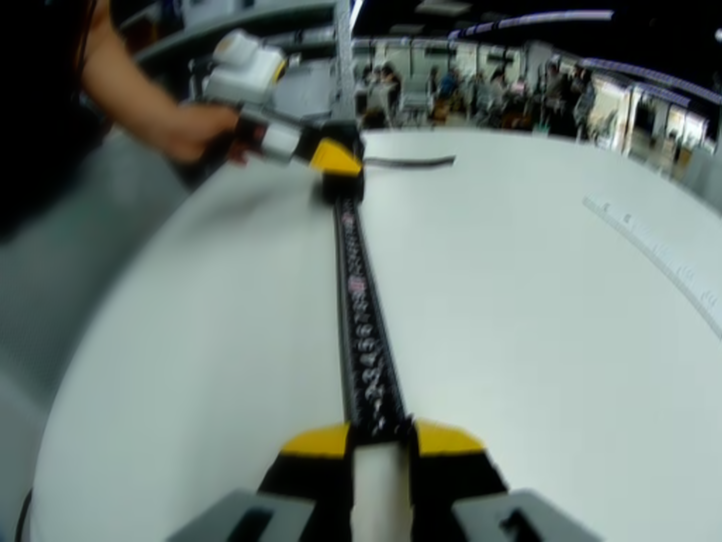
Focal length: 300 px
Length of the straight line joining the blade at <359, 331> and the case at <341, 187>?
18.8 centimetres
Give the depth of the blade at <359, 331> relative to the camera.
16.2 centimetres
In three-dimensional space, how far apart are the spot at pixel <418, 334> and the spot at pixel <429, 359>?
1.9 centimetres
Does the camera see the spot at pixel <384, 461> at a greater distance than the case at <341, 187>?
No
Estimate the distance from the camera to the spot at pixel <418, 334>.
16.9 centimetres
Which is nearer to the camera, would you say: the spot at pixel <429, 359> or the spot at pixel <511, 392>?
The spot at pixel <511, 392>
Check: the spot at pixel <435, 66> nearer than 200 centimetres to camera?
No
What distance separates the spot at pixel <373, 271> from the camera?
22.0 centimetres
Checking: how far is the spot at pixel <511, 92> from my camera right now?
394.1 centimetres
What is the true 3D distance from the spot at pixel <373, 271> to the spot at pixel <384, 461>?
13.7 centimetres
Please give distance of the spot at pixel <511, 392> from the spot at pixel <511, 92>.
550.8 centimetres
